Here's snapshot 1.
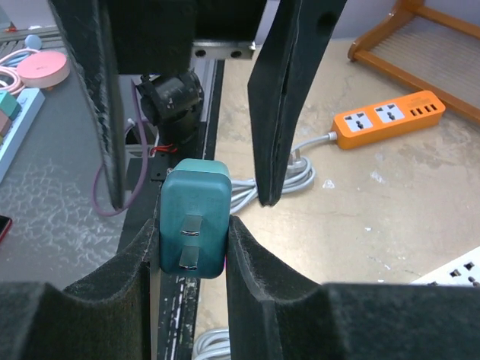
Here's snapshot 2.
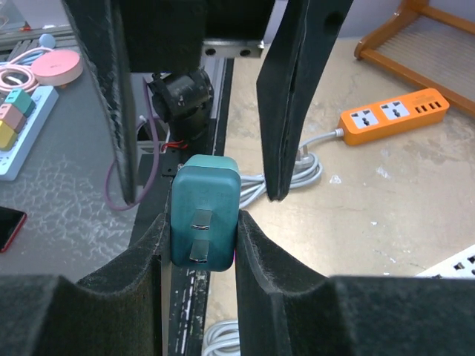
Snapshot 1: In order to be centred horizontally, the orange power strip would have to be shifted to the left.
